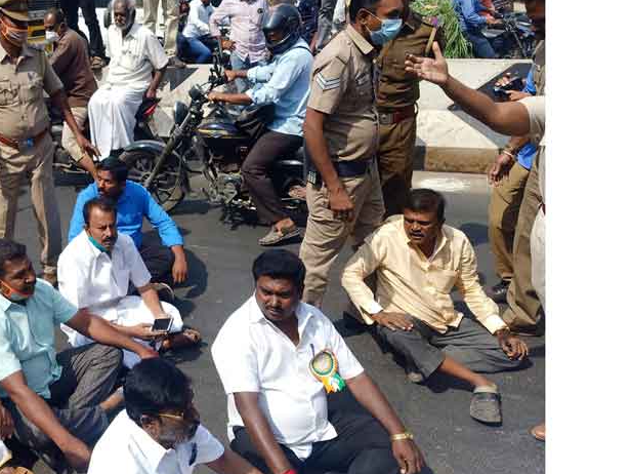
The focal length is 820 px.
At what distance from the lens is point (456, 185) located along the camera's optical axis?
7377 millimetres

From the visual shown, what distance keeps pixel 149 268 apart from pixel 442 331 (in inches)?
79.2

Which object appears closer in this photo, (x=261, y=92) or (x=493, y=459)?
(x=493, y=459)

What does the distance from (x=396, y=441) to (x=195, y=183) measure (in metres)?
4.99

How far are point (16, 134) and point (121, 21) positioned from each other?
2266 millimetres

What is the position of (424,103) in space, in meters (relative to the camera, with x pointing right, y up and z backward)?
(1.06, 1.30, -7.95)

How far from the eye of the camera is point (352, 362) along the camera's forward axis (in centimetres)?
339

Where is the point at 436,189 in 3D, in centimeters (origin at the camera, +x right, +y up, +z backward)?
(108, 42, -729)

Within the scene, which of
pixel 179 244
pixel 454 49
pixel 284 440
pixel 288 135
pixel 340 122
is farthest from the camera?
pixel 454 49

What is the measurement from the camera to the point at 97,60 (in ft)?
31.7

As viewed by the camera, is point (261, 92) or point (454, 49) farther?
point (454, 49)

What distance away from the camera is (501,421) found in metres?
3.84

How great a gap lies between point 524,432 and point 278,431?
1.25 m

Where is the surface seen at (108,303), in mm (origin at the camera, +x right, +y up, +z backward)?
(-1139, -363, -4440)

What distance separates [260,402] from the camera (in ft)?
10.5

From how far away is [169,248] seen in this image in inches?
212

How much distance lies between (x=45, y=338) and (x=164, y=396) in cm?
128

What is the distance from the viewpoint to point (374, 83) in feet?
14.3

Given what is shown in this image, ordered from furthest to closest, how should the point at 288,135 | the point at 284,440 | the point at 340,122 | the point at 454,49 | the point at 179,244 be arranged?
the point at 454,49
the point at 288,135
the point at 179,244
the point at 340,122
the point at 284,440

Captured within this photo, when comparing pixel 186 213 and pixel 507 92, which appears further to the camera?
pixel 186 213

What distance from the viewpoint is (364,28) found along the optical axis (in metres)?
4.10

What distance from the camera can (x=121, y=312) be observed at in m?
4.47

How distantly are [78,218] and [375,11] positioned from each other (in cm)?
210
